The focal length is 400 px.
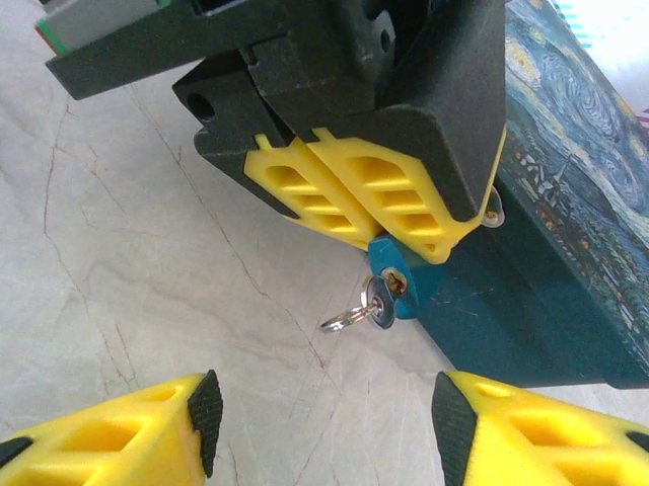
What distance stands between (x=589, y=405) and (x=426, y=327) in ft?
0.44

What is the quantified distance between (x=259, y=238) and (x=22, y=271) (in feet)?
0.25

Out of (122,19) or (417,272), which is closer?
(122,19)

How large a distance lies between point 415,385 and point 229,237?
10.2 centimetres

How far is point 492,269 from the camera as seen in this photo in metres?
0.14

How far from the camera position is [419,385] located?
0.17 meters

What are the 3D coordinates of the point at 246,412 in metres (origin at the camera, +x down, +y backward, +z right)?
(0.057, -0.135, -0.025)

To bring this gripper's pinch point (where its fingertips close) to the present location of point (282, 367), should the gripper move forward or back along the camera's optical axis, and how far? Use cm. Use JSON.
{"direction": "forward", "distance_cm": 5.4}

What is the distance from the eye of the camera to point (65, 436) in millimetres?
65

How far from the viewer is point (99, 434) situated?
0.233 ft

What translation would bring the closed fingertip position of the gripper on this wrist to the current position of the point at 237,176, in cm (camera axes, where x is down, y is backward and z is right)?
(-5.1, -0.1, -2.1)

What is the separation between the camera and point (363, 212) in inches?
3.88

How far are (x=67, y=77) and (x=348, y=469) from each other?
5.84 inches

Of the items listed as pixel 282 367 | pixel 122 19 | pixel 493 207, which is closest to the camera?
pixel 122 19

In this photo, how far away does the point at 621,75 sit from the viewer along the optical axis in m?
0.41

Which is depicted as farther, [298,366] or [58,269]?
[298,366]

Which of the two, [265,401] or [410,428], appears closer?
[265,401]

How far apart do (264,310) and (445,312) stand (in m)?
0.07

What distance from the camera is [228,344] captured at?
14.0 cm

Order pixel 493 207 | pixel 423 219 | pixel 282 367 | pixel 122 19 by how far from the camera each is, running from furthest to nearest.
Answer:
pixel 282 367 → pixel 493 207 → pixel 423 219 → pixel 122 19

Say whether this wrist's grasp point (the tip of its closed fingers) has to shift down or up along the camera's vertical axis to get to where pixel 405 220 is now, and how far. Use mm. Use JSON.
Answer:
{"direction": "up", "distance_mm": 41}

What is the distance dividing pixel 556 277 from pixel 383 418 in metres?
0.09

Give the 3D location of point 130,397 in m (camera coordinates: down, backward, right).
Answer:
(0.030, -0.078, -0.038)

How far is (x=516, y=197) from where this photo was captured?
0.12 meters

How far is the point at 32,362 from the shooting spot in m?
0.11

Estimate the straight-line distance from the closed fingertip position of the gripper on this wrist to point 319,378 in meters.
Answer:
0.06

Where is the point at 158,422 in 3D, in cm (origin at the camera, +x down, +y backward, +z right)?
(3.1, -6.9, -2.8)
